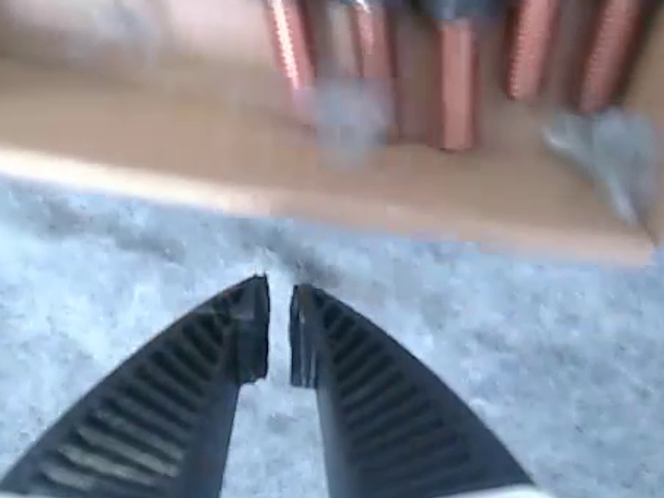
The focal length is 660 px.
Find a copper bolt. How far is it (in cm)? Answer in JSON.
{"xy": [455, 87], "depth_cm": 14.4}
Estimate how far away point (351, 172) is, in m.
0.139
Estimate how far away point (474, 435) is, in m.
0.090
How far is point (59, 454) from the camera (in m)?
0.084
